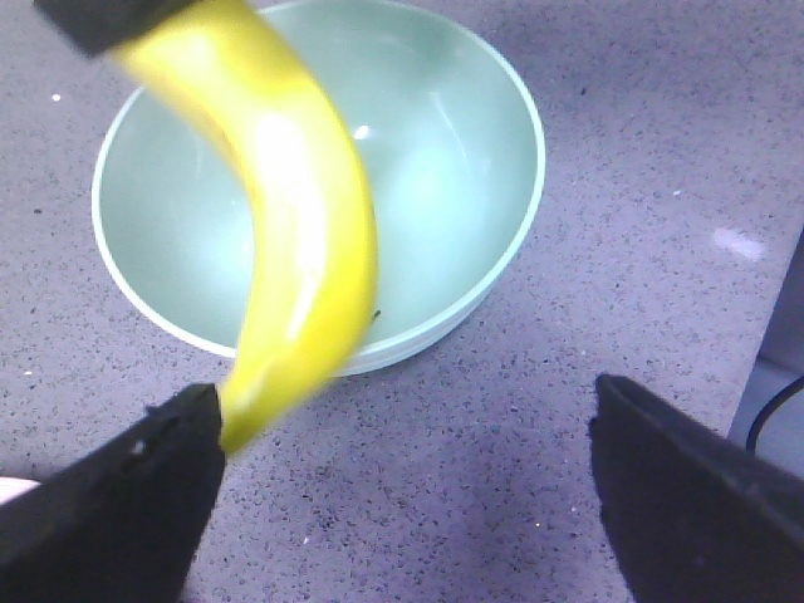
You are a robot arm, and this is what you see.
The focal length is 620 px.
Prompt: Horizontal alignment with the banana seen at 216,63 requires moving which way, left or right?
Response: left

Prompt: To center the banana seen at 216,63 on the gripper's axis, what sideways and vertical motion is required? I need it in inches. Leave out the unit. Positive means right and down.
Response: -1.7, -2.6

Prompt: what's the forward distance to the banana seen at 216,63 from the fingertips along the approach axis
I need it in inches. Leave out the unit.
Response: 2.4

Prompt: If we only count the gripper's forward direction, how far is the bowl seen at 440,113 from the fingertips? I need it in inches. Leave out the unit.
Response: 9.7

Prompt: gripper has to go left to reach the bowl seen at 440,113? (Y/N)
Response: N

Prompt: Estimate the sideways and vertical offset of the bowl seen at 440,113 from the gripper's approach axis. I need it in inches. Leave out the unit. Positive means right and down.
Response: 0.9, -1.4

